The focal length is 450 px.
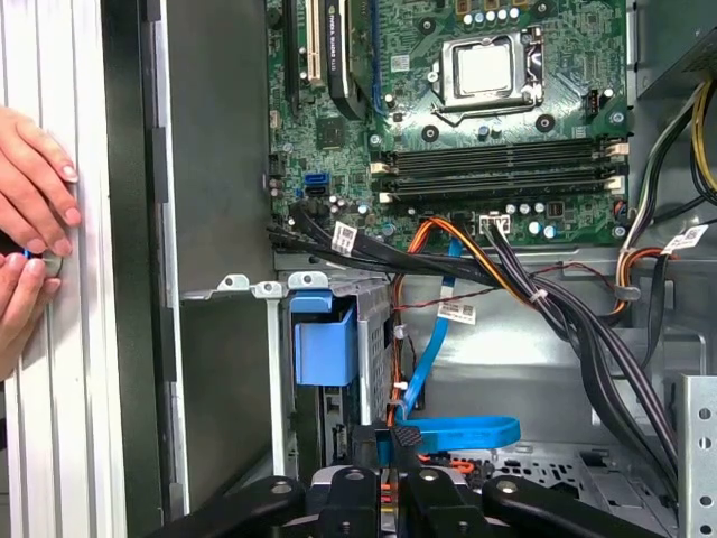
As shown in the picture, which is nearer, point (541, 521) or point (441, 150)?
point (541, 521)

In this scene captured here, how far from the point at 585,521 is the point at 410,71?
0.972 feet

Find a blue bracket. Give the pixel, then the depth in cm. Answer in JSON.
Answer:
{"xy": [322, 342], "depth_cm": 18.7}

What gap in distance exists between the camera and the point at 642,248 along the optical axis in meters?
0.287

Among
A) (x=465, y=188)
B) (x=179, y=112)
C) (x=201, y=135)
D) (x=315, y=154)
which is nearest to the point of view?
(x=179, y=112)

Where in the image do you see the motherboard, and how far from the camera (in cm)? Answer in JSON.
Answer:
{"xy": [448, 111], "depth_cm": 30.8}

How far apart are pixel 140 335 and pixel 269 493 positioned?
0.365ft

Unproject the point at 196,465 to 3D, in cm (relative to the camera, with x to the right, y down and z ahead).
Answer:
(-8.2, 9.8, 22.7)

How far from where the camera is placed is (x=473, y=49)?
0.300m

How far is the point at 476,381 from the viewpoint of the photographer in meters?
0.329

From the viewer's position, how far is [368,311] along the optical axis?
21.0cm

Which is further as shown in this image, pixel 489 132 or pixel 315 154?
pixel 315 154

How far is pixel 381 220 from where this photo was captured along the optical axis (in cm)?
32.1

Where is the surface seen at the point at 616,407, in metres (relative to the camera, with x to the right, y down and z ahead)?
(0.115, 0.059, 0.195)

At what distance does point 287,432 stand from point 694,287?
0.202m

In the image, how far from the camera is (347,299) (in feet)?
0.653

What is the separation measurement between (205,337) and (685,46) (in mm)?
301

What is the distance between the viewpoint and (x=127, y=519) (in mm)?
192

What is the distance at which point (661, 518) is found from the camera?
0.238m

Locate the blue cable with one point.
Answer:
[448,432]
